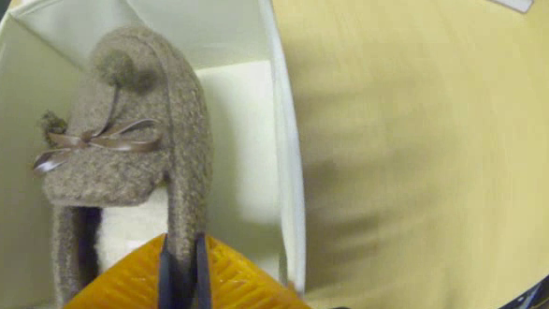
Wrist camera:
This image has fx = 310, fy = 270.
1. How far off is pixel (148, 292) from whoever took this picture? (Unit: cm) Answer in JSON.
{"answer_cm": 9.2}
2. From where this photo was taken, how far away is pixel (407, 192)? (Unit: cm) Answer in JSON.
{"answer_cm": 27.5}
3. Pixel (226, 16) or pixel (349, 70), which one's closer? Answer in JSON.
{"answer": "pixel (226, 16)"}
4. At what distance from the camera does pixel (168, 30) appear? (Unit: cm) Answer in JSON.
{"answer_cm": 21.0}
